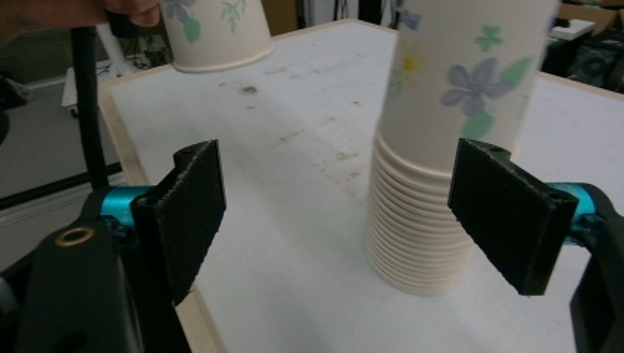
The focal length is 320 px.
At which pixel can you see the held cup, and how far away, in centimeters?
[214, 28], 18.4 centimeters

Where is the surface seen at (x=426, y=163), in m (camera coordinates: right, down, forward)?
(0.052, -0.005, 0.146)

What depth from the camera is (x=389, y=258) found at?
19.8cm

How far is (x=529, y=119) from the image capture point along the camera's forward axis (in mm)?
361

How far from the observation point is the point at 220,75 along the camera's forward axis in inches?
19.93

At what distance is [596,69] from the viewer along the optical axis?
135.3cm

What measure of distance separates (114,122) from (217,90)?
141mm

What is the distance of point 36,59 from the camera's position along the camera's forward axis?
2322 millimetres

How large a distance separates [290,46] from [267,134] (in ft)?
1.009

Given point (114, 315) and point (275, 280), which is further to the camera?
point (275, 280)

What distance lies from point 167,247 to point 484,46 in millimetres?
120

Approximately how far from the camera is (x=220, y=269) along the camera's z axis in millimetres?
229

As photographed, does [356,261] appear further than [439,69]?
Yes

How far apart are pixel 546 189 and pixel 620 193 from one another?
279 mm

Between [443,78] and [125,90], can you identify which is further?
[125,90]

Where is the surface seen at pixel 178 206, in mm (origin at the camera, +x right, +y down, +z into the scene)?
(-32, 7, 78)

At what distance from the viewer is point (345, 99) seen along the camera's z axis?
1.387ft

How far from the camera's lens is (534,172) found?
0.291 meters
